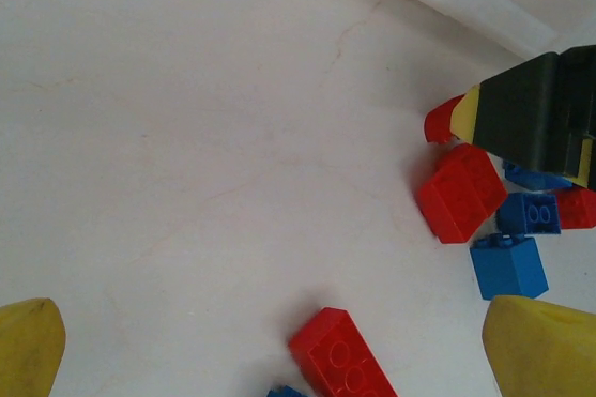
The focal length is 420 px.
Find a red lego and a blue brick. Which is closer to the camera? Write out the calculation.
Red lego: pixel (330, 350), depth ≈ 21.1 cm
Blue brick: pixel (532, 180), depth ≈ 33.6 cm
Compare the depths: 21.1 < 33.6
Answer: red lego
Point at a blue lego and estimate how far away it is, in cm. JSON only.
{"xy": [507, 265], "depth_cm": 28.3}
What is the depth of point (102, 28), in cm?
20.7
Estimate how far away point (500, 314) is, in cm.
8.8
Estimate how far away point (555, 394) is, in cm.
7.2
